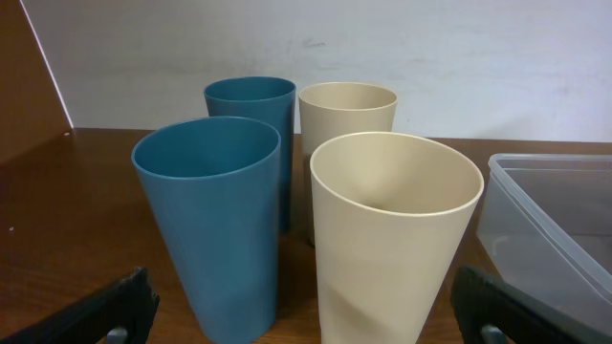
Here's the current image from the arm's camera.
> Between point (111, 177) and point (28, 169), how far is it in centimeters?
15
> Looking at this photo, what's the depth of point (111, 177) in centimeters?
49
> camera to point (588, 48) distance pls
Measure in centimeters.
52
